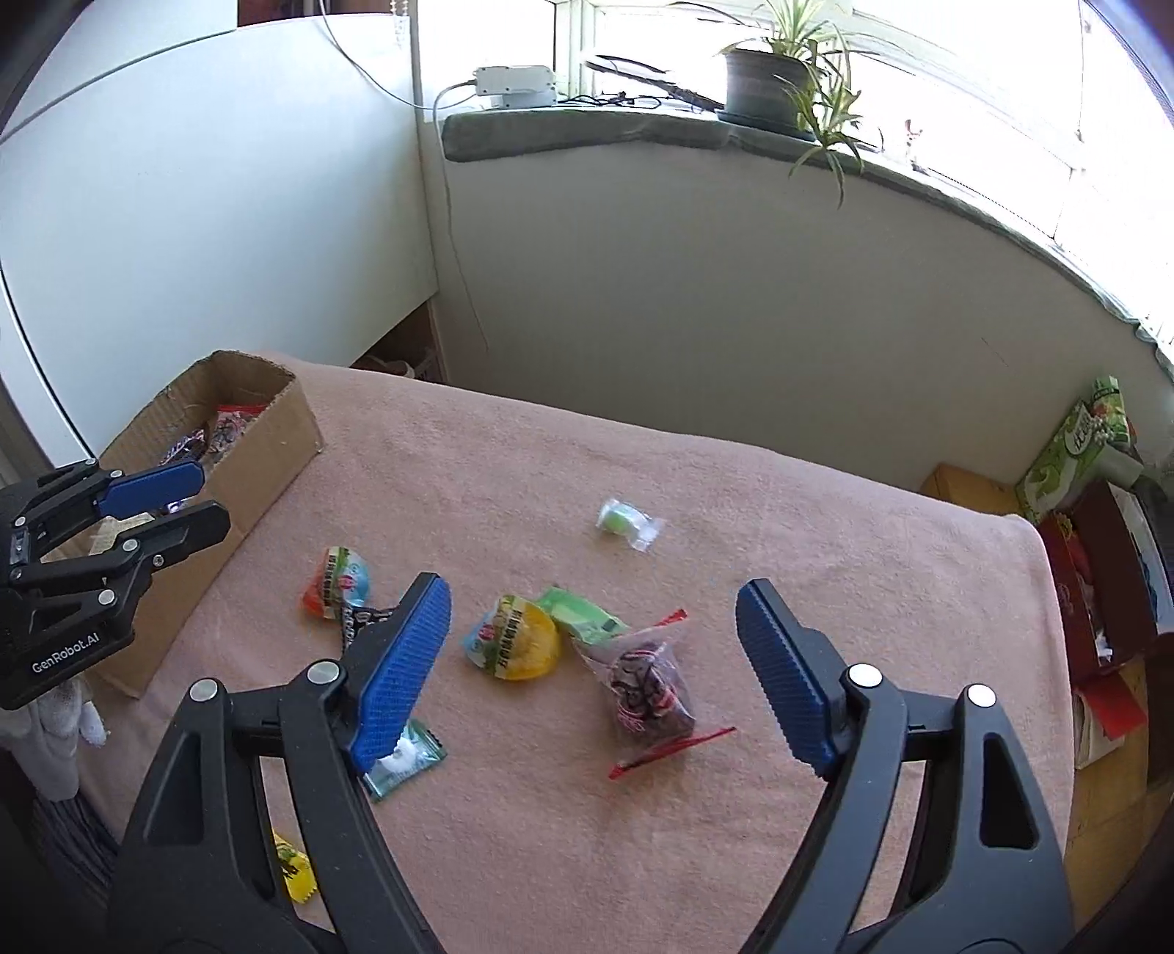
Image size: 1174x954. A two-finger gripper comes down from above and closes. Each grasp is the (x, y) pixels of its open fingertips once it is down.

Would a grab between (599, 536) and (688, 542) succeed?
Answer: No

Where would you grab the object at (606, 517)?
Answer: [[602, 560], [651, 501]]

